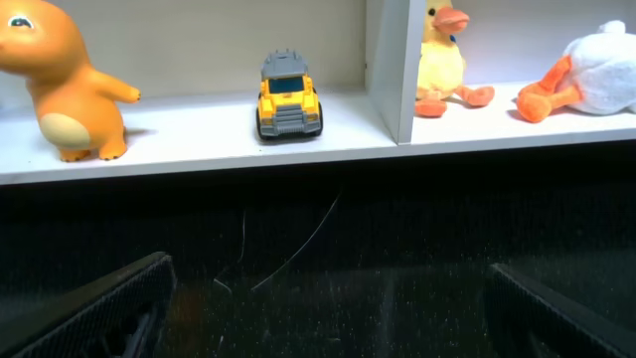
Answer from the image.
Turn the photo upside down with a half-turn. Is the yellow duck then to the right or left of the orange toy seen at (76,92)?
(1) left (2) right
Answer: 1
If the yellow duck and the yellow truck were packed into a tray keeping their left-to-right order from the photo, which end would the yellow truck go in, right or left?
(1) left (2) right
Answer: 1
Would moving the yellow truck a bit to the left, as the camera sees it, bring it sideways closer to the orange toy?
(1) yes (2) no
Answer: 1
